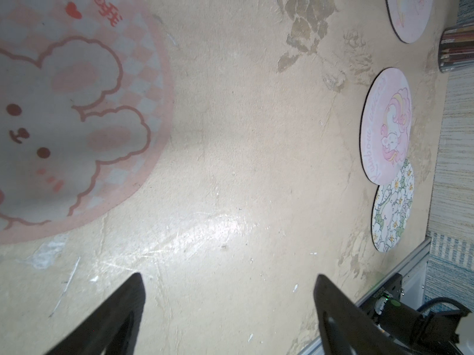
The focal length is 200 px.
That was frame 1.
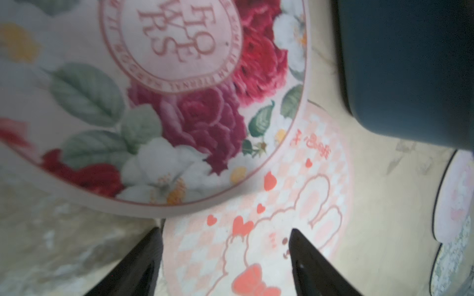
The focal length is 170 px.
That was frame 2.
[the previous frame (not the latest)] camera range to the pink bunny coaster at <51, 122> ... 11.8 cm
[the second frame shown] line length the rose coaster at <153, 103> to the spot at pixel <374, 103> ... 14.0 cm
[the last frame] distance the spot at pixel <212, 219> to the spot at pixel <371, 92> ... 13.1 cm
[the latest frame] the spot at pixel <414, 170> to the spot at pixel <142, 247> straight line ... 28.4 cm
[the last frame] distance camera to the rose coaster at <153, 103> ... 7.5 cm
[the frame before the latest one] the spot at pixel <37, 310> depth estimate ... 12.9 cm
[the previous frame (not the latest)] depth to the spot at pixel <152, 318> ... 17.0 cm
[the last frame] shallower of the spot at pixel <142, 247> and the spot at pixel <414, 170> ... The spot at pixel <142, 247>
